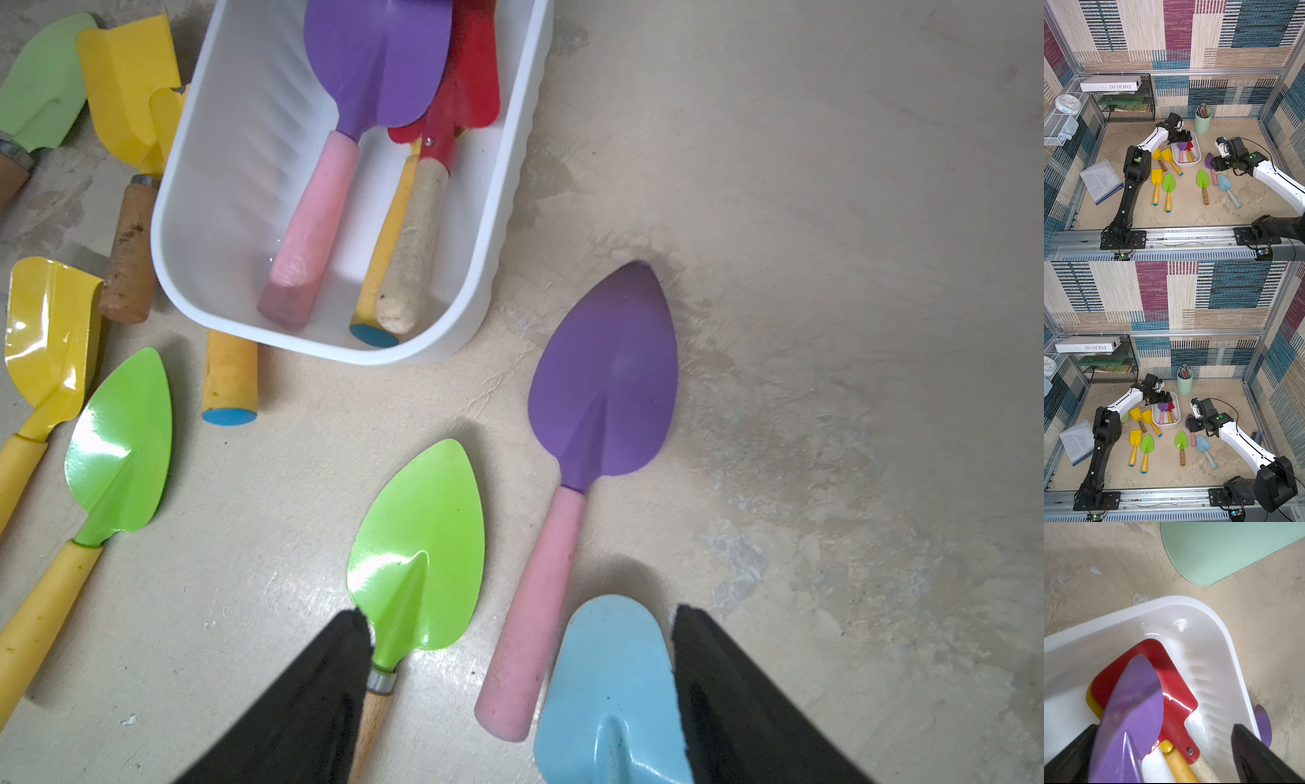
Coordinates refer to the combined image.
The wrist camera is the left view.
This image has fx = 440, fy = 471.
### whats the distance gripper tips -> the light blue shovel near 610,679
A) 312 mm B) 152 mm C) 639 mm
B) 152 mm

